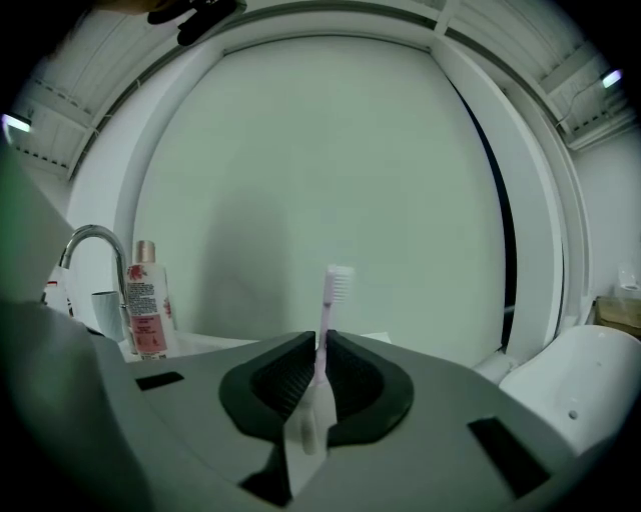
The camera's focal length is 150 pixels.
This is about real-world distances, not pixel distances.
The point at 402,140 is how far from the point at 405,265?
roughly 38.4 centimetres
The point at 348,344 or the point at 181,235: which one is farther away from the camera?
The point at 181,235 is the more distant one.
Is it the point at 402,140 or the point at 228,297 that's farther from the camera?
The point at 402,140 is deeper.
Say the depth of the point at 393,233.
It's about 31.7 centimetres away.
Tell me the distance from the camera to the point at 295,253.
31.0 centimetres, roughly.
